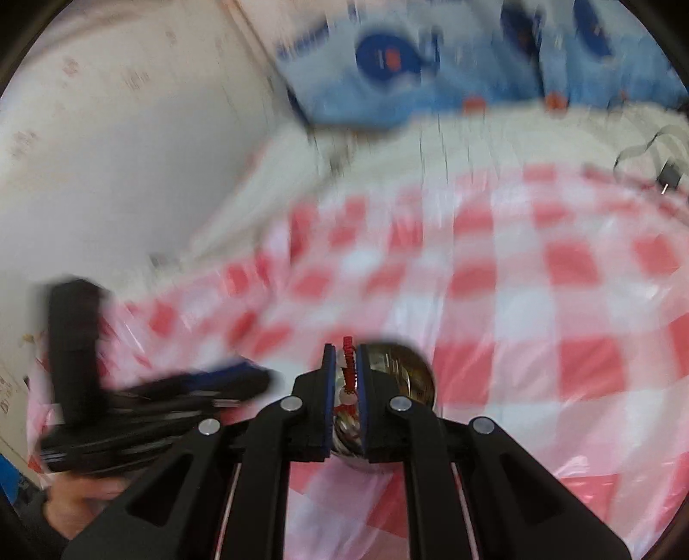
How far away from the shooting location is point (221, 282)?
425 millimetres

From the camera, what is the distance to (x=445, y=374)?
0.642 feet

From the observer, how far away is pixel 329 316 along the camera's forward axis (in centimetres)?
29.3

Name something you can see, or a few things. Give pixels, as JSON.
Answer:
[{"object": "tin", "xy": [400, 374]}]

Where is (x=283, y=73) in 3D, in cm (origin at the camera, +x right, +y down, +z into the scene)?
(-20.3, -70.9, 64.2)

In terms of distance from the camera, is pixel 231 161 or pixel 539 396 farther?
pixel 231 161

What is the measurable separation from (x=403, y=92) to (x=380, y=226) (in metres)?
0.548

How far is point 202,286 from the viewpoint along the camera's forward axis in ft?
1.354

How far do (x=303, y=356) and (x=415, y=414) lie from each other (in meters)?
0.192

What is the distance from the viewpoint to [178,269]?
1.697 feet

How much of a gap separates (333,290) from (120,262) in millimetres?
700

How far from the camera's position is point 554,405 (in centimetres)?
12.2

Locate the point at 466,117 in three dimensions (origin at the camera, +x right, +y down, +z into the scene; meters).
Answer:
(0.344, -0.488, 0.584)

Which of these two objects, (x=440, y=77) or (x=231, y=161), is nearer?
(x=440, y=77)

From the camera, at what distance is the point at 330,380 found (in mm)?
96

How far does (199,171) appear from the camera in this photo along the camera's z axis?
0.771 metres

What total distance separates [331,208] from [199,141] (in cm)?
69.7

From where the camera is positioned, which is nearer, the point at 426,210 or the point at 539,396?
the point at 539,396
